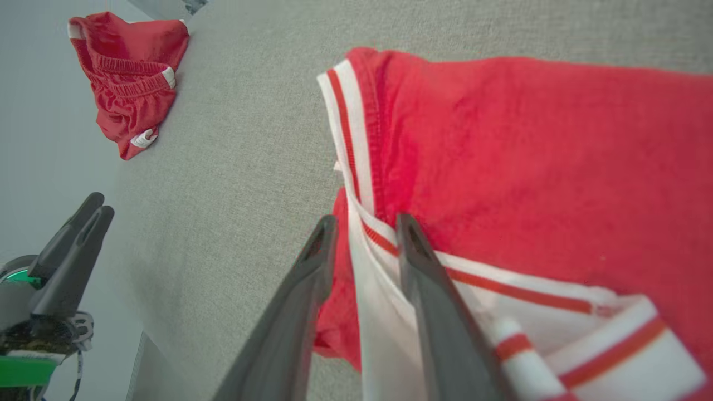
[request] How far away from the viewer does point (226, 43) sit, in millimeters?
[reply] 323 mm
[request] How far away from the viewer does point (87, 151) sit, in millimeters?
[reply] 638 mm
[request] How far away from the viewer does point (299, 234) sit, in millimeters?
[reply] 180 mm
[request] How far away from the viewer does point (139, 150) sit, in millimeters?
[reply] 384 mm
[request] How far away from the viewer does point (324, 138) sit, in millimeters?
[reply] 187 mm
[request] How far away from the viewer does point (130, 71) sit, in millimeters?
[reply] 344 mm
